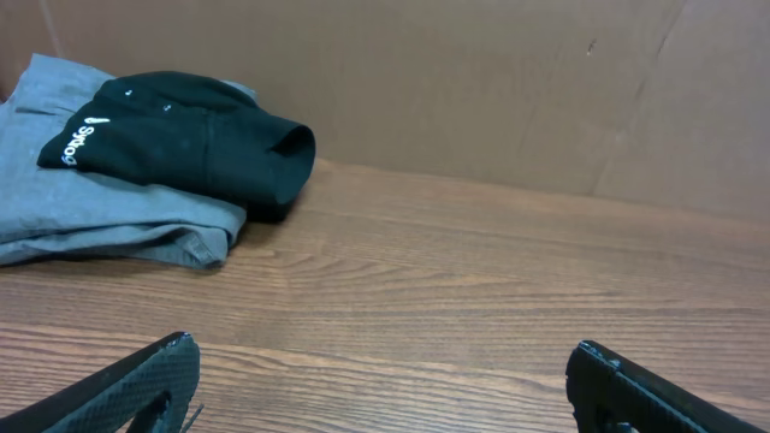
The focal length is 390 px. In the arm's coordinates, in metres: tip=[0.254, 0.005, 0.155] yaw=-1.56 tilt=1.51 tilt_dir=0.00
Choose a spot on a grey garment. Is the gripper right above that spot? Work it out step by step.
Grey garment: pixel (83, 223)
Going straight down, the gripper lands: below the image
Gap right in the image ≈ -0.227 m
Gap up in the image ≈ 0.202 m
Image right, in the arm's axes = (cos(yaw), sin(yaw)) = (cos(-1.56), sin(-1.56)) = (0.011, -1.000)
Image up, in the arm's axes = (-sin(yaw), cos(yaw)) = (1.000, 0.011)
Move = gap right × image right + gap up × image up = -0.227 × (0.011, -1.000) + 0.202 × (1.000, 0.011) = (0.200, 0.229) m
New position = tip + move = (0.254, 0.005) + (0.200, 0.229) = (0.454, 0.234) m
Distance to move = √(0.200² + 0.229²) = 0.304 m
Lined up (within 0.02 m)? 0.304 ≥ 0.02, so no
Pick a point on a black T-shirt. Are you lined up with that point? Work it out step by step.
Black T-shirt: pixel (193, 143)
Going straight down, the gripper lands: below the image
Gap right in the image ≈ -0.176 m
Gap up in the image ≈ 0.297 m
Image right, in the arm's axes = (cos(yaw), sin(yaw)) = (cos(-1.56), sin(-1.56)) = (0.011, -1.000)
Image up, in the arm's axes = (-sin(yaw), cos(yaw)) = (1.000, 0.011)
Move = gap right × image right + gap up × image up = -0.176 × (0.011, -1.000) + 0.297 × (1.000, 0.011) = (0.295, 0.179) m
New position = tip + move = (0.254, 0.005) + (0.295, 0.179) = (0.549, 0.184) m
Distance to move = √(0.295² + 0.179²) = 0.345 m
Lined up (within 0.02 m)? 0.345 ≥ 0.02, so no
